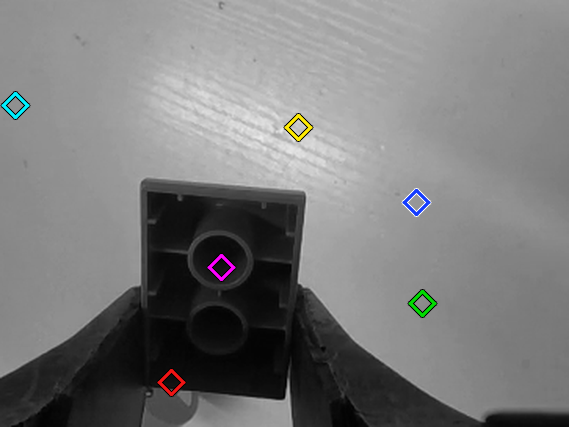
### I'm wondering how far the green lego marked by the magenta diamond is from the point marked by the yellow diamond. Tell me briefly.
Around 0.151 m, point to point.

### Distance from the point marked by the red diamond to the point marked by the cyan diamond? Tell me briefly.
~0.236 m

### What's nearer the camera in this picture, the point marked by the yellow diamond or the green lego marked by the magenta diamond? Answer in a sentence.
I'd say the green lego marked by the magenta diamond.

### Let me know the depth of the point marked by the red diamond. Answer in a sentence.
The camera is 0.133 m from the point marked by the red diamond.

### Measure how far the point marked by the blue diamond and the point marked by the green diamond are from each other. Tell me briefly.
Straight line: 0.044 m.

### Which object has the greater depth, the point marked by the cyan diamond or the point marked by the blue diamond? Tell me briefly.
The point marked by the cyan diamond.

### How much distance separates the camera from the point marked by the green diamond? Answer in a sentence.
It's 0.268 m away.

